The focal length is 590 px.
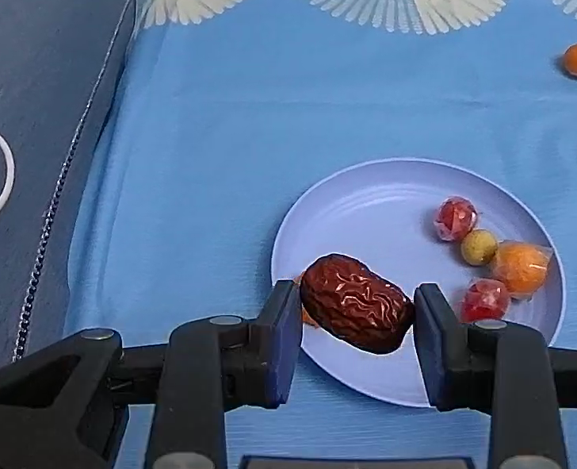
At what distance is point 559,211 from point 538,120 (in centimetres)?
10.7

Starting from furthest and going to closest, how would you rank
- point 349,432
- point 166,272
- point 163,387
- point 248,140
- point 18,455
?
point 248,140 > point 166,272 > point 349,432 > point 163,387 > point 18,455

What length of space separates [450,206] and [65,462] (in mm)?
370

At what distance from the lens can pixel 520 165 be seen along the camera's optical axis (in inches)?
18.44

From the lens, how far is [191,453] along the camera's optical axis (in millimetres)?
70

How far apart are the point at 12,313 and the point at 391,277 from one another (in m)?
0.246

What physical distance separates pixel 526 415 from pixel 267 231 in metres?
0.359

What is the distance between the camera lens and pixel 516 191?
0.451 meters

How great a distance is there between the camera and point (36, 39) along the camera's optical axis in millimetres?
375

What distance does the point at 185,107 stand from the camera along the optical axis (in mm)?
505

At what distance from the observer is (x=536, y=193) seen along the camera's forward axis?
448 mm

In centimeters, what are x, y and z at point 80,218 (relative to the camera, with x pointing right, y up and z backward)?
(-15.7, 0.9, -42.7)

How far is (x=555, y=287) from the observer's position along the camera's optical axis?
1.209ft

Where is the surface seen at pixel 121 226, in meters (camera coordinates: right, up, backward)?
(-0.123, 0.004, -0.423)

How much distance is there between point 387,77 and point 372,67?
0.067 ft

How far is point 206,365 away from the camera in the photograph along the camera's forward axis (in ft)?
0.302

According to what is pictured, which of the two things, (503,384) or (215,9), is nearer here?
(503,384)

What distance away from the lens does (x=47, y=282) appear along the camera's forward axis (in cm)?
36.1

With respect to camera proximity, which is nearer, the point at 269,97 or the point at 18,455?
the point at 18,455

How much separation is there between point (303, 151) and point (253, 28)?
18.1cm

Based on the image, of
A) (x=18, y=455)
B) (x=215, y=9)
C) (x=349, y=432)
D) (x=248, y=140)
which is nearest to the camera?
(x=18, y=455)

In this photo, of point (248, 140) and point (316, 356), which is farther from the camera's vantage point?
point (248, 140)

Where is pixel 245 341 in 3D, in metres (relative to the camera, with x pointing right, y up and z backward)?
(-0.008, -0.020, -0.111)
